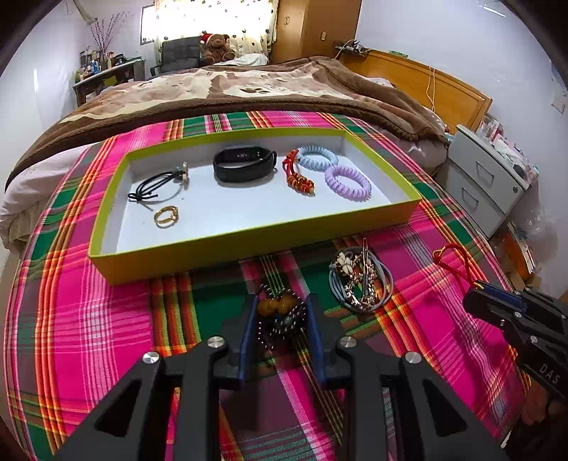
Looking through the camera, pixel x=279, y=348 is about 11.7 cm away.
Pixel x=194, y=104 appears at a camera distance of 41.1 cm.
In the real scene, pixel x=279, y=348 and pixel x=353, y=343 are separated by 5.5 cm, point to point.
